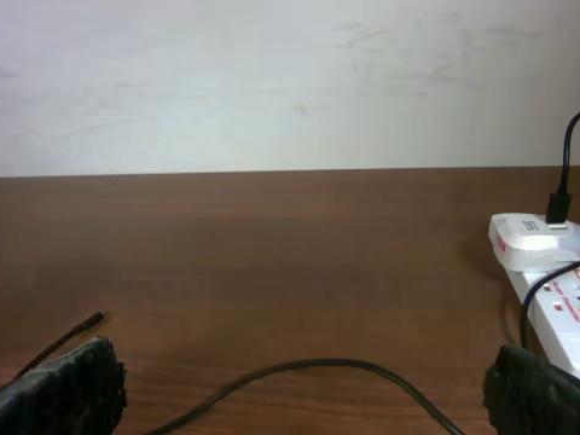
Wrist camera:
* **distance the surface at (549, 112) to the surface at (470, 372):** 440 millimetres
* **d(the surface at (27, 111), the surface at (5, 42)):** 103 millimetres
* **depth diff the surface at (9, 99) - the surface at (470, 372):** 371 millimetres
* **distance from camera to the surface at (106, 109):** 634 millimetres
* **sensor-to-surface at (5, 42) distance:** 605 millimetres
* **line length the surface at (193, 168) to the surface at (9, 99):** 314 millimetres
